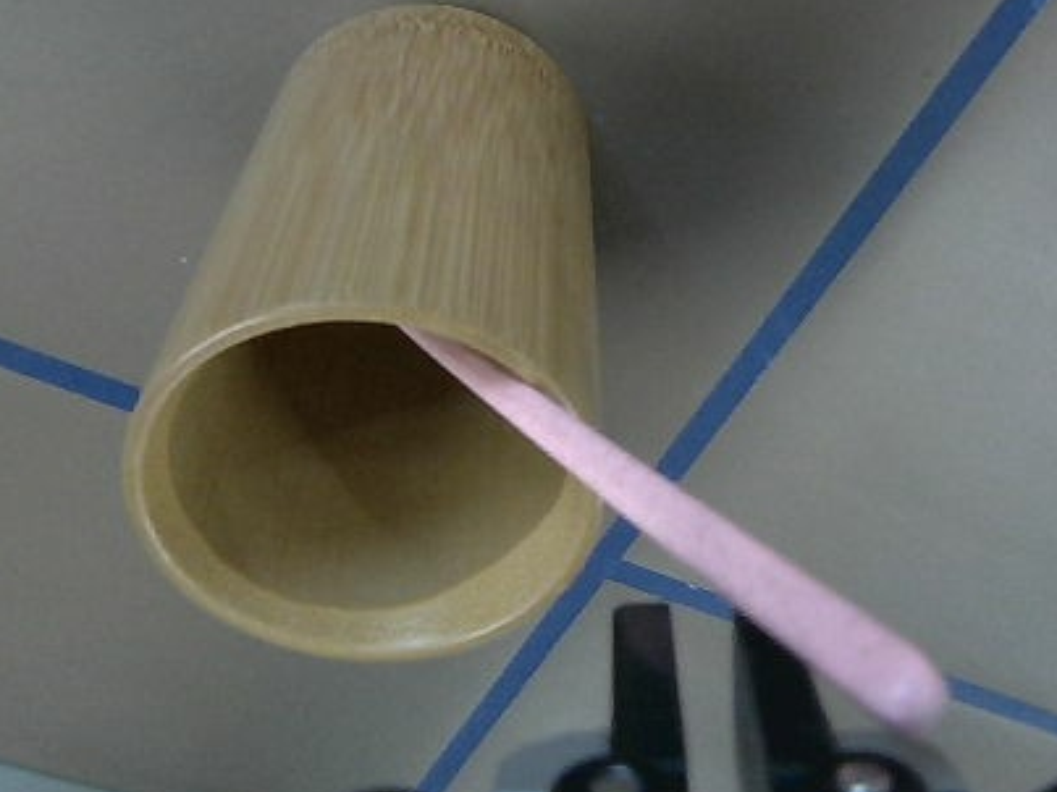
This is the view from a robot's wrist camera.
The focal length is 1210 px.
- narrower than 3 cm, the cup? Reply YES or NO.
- NO
